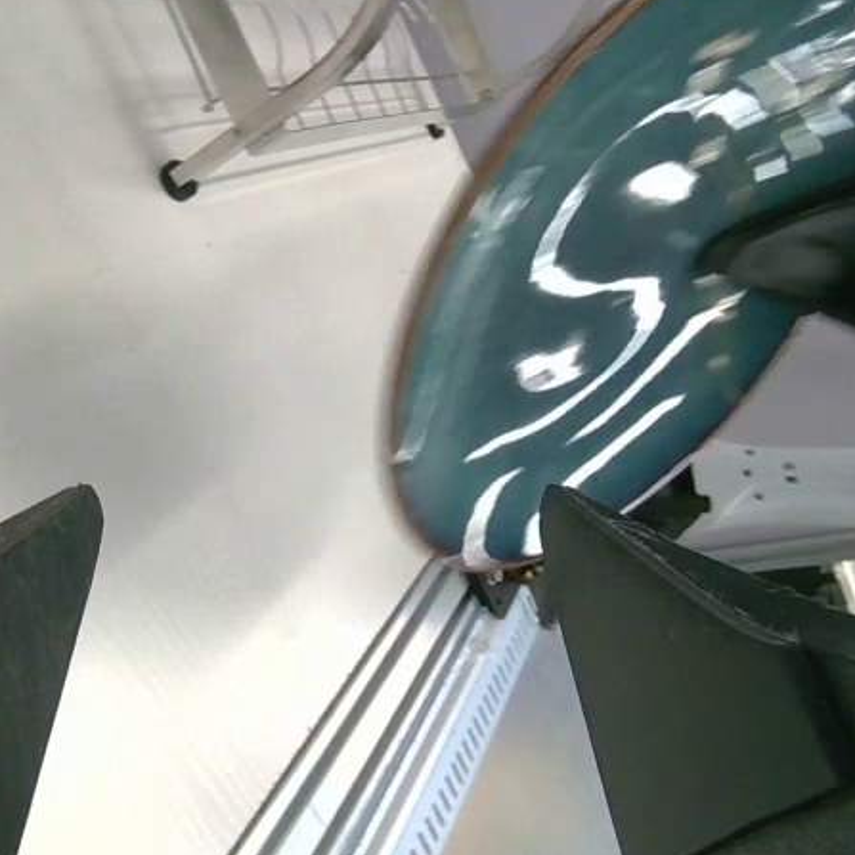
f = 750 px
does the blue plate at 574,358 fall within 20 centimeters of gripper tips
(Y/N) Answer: Y
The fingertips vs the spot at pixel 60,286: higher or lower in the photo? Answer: lower
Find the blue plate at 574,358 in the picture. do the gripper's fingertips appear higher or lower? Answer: lower
